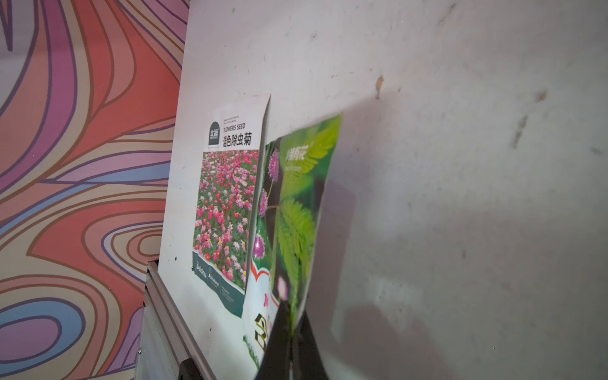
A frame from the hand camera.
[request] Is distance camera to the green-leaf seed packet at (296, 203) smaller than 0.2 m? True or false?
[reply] True.
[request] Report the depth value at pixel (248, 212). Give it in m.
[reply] 0.173
